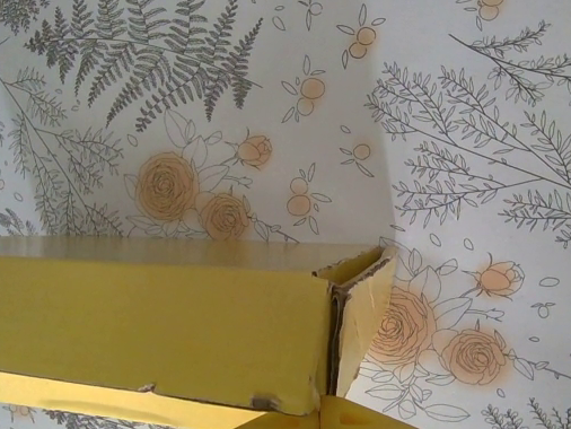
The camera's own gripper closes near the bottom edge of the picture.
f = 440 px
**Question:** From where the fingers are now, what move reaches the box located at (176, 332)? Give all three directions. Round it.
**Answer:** You'd move 0.03 m left, 0.02 m up and 0.01 m forward.

